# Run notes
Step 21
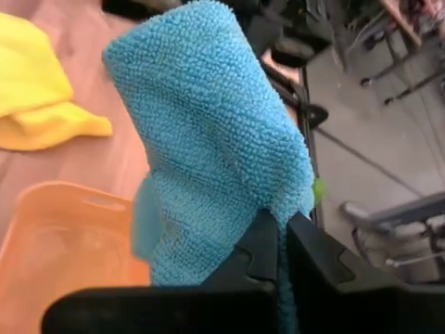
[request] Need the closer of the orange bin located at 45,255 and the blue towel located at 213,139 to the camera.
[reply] the blue towel
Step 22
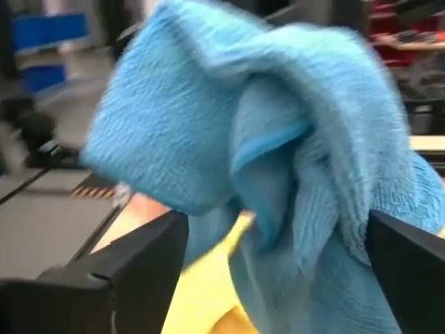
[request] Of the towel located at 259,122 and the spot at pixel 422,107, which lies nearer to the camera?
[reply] the towel located at 259,122
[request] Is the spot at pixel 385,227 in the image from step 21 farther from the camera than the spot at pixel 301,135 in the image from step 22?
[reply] yes
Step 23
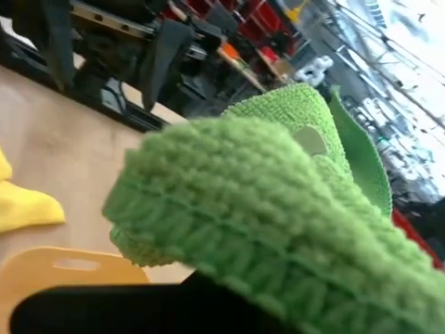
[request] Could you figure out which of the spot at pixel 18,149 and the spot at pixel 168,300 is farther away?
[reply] the spot at pixel 18,149
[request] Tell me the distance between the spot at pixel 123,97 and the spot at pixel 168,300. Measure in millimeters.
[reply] about 695 mm
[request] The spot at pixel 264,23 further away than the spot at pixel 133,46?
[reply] yes
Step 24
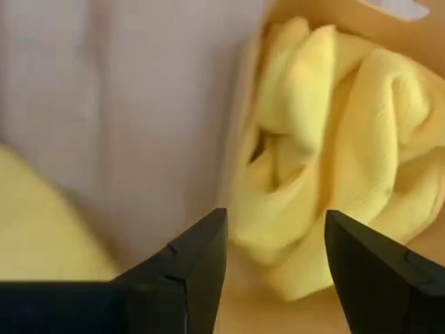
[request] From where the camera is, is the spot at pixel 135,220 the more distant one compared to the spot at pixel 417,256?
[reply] yes
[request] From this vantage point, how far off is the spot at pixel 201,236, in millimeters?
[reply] about 80 mm
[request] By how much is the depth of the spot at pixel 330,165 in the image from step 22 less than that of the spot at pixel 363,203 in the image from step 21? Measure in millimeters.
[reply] 2280 mm
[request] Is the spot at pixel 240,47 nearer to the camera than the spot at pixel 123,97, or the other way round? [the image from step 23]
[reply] the spot at pixel 123,97
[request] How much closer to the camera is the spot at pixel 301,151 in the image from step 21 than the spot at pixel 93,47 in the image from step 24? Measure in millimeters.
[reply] 55 mm
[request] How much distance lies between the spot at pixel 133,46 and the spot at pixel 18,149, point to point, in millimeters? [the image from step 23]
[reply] about 265 mm
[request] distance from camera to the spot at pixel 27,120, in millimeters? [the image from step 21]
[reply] about 345 mm
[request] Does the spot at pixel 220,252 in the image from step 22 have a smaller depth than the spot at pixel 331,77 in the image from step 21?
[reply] yes
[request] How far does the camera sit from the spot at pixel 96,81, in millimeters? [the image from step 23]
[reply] about 603 mm
